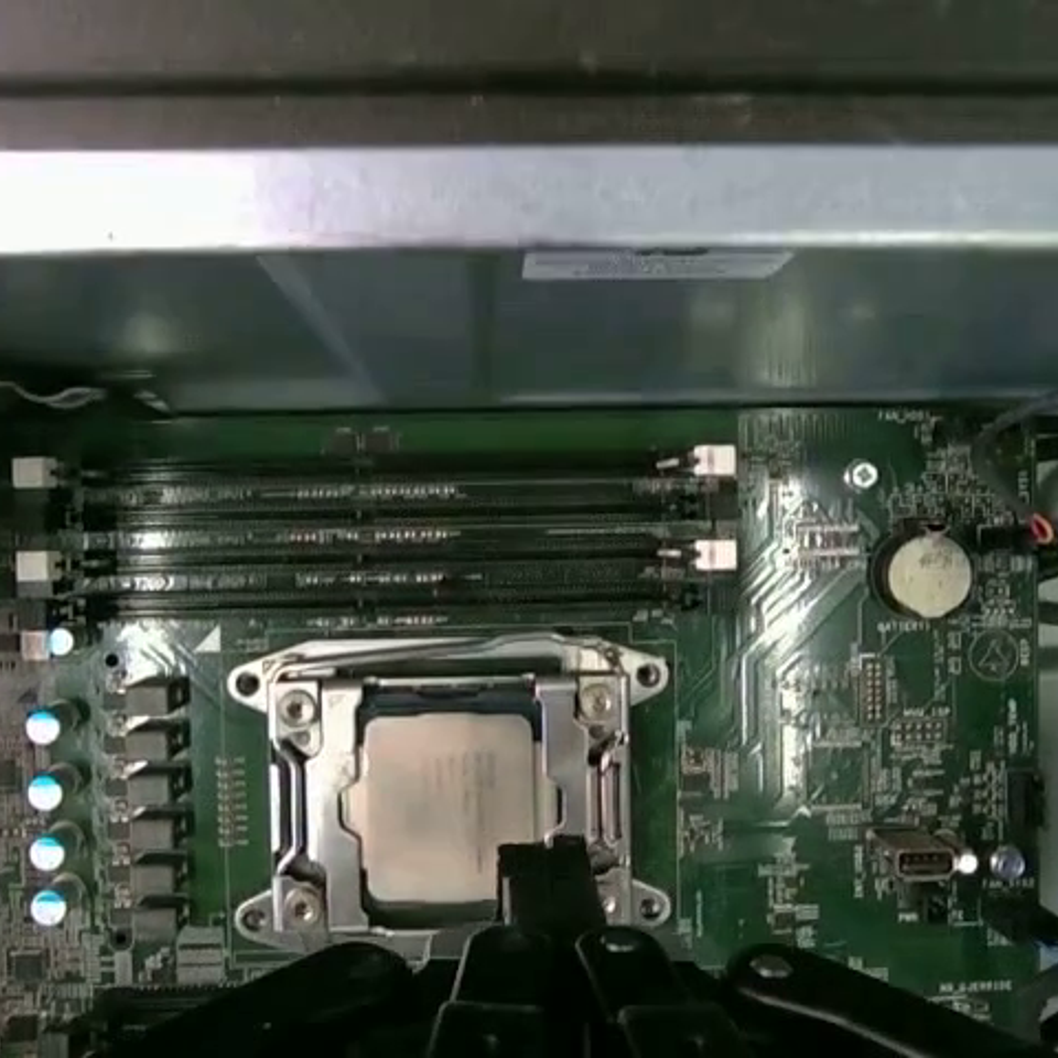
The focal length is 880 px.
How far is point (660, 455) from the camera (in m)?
0.204
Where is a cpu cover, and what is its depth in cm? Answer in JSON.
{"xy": [307, 796], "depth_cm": 20.0}
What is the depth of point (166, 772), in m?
0.200
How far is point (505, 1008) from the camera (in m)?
0.090
